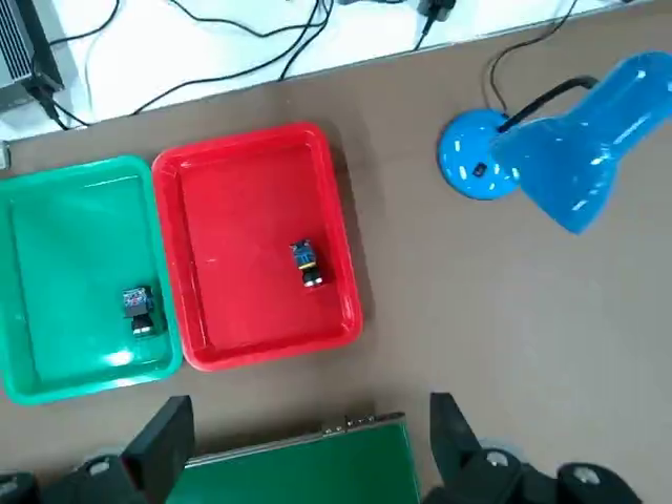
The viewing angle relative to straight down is 3 degrees.
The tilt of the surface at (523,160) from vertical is 72 degrees.
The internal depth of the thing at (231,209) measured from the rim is 30mm.
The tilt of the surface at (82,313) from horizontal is 0 degrees.
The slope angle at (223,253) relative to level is 0 degrees.
